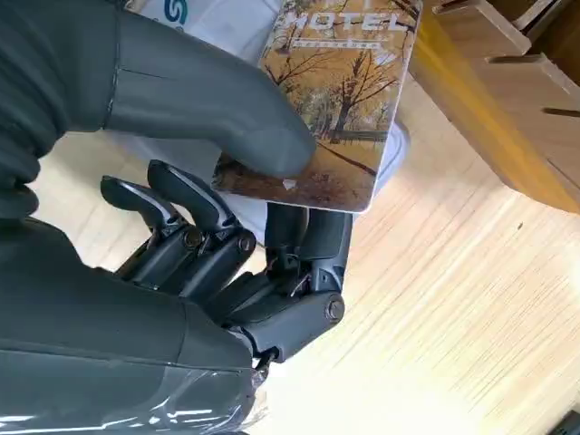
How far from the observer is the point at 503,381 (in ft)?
1.047

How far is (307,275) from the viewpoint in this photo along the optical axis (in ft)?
0.434

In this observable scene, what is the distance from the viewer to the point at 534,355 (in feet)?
1.044

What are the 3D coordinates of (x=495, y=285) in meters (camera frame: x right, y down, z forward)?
(0.155, 0.052, 0.287)

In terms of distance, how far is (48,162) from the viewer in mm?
188

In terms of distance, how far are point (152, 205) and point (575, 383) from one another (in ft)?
1.277

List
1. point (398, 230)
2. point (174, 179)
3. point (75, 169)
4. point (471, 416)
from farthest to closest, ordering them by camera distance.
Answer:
1. point (471, 416)
2. point (398, 230)
3. point (75, 169)
4. point (174, 179)

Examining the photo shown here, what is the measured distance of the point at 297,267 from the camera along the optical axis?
0.442ft

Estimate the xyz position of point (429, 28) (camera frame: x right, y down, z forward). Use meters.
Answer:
(0.058, -0.079, 0.161)

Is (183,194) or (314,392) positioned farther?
(314,392)

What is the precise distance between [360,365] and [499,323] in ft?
0.392

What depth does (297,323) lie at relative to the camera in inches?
4.75

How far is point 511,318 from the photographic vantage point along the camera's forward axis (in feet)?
0.991

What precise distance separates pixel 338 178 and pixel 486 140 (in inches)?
5.48

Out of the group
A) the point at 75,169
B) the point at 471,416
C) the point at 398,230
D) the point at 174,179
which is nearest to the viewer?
the point at 174,179

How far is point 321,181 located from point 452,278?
194mm

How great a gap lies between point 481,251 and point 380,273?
3.16 inches

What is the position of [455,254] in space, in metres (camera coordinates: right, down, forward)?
(0.115, 0.026, 0.267)

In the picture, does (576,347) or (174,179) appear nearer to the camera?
(174,179)

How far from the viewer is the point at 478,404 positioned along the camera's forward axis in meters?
0.319

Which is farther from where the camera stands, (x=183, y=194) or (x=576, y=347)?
(x=576, y=347)

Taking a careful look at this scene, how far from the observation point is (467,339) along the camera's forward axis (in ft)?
0.975

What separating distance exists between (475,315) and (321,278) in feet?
0.703
